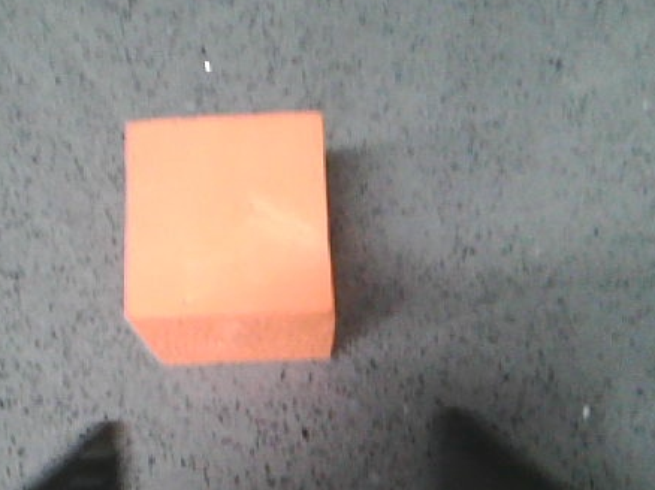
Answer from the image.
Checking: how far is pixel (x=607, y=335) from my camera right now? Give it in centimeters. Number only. 26.4
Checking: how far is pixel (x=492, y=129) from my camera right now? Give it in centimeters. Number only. 29.6
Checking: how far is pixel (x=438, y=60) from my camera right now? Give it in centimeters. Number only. 30.7
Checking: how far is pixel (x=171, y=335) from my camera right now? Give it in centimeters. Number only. 21.7
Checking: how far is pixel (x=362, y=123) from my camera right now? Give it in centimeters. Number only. 29.5
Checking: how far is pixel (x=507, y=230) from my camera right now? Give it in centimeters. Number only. 27.9
